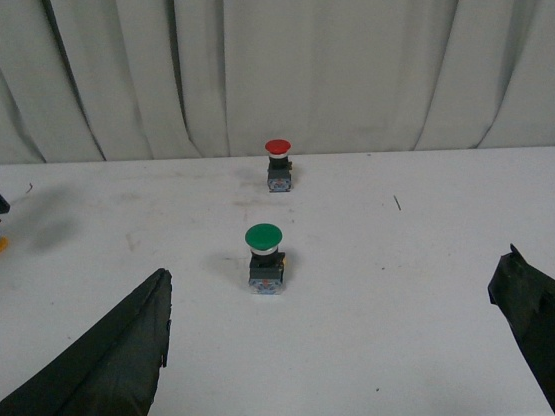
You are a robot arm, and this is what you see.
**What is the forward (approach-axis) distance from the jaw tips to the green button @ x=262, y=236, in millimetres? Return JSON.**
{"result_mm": 256}

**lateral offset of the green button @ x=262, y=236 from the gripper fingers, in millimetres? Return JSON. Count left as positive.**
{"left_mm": 34}

